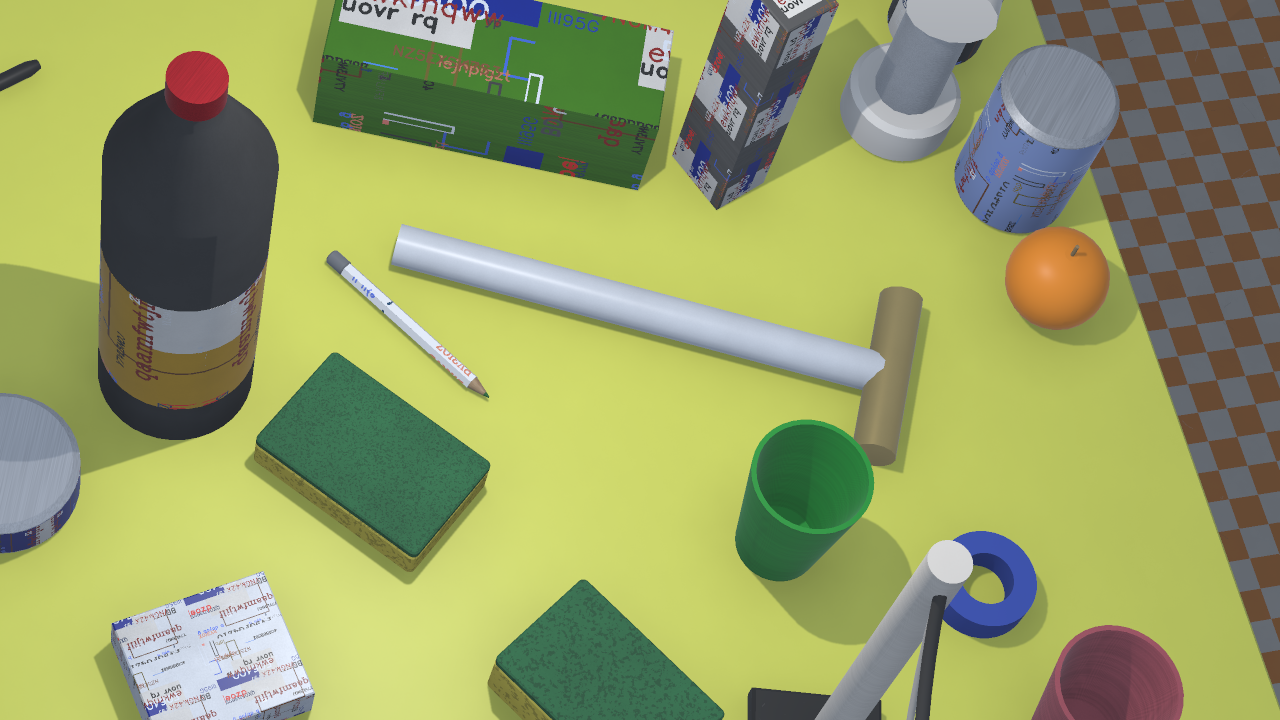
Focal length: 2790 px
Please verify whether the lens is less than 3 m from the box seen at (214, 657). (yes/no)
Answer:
Yes.
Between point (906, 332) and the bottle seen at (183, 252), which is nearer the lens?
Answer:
The bottle seen at (183, 252).
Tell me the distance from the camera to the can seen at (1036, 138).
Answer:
1.7 m.
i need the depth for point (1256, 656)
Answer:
1.6 m.
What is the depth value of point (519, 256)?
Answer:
1.7 m.
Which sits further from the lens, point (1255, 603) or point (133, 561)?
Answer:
Point (1255, 603).
